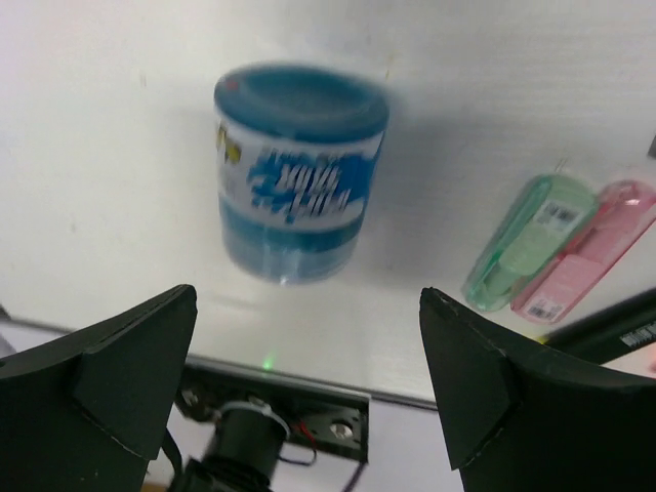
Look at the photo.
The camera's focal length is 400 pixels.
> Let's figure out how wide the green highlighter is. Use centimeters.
My estimate is 2.7 centimetres.
